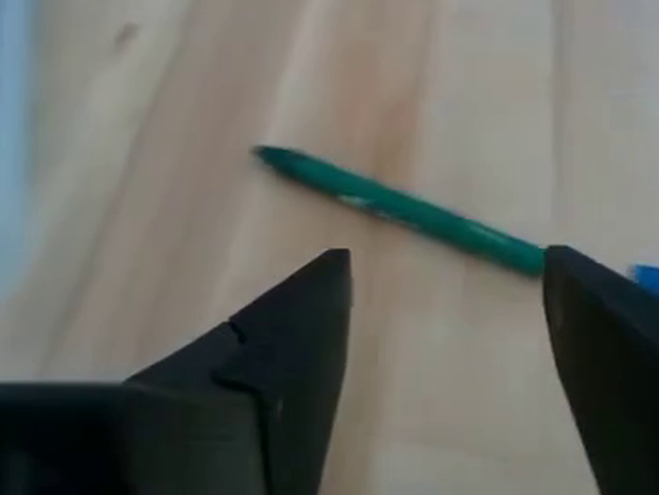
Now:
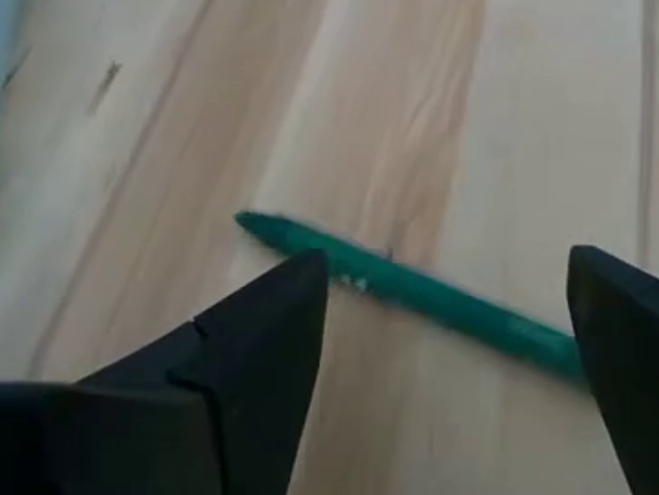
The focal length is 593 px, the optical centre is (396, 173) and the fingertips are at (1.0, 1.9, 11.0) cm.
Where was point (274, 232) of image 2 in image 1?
[286, 164]
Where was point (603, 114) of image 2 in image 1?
[527, 84]
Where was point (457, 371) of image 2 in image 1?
[431, 262]
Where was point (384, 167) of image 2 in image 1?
[367, 113]
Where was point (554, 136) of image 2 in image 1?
[493, 98]
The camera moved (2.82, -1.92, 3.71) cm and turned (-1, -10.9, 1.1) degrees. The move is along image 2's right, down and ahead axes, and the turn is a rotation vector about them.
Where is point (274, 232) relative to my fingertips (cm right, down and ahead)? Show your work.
In image 1: (286, 164)
Lens distortion: small
Without the rotation = (286, 164) rotated by (1, 10.9, -1.1) degrees = (400, 155)
Parallax in x = 400 − 274 = 126 px
Pixels from centre = 400 − 396 = 4 px
Depth = (focal length × move right − pixels from centre × move ahead) / parallax = (593 × 2.82 − 4 × 3.71) / 126 = (1672.26 − 14.84) / 126 = 1657.42 / 126 = 13.2 cm
Right of the camera = (x − centre x) × depth / focal length = (274 − 396) × 13.2 / 593 = -2.7 cm
Down from the camera = (y − centre y) × depth / focal length = (232 − 173) × 13.2 / 593 = 1.3 cm
Offset = (right, down, depth) − fingertips = (-2.7, 1.3, 13.2) − (1.0, 1.9, 11.0) = (-3.7, -0.6, 2.2) cm
Between the fingers? no
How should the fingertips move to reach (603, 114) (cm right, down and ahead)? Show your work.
In image 1: (527, 84)
Lens distortion: small
Without the rotation = (527, 84) rotated by (1, 10.9, -1.1) degrees = (651, 64)
Parallax in y = 64 − 114 = -50 px
Pixels from centre = 64 − 173 = -109 px
Depth = (focal length × move down − pixels from centre × move ahead) / parallax = (593 × (-1.92) − (-109) × 3.71) / (-50) = (-1138.56 − (-404.39)) / (-50) = -734.17 / (-50) = 14.7 cm
Right of the camera = (x − centre x) × depth / focal length = (603 − 396) × 14.7 / 593 = 5.1 cm
Down from the camera = (y − centre y) × depth / focal length = (114 − 173) × 14.7 / 593 = -1.5 cm
Offset = (right, down, depth) − fingertips = (5.1, -1.5, 14.7) − (1.0, 1.9, 11.0) = (4.1, -3.4, 3.7) cm
Between the fingers? no
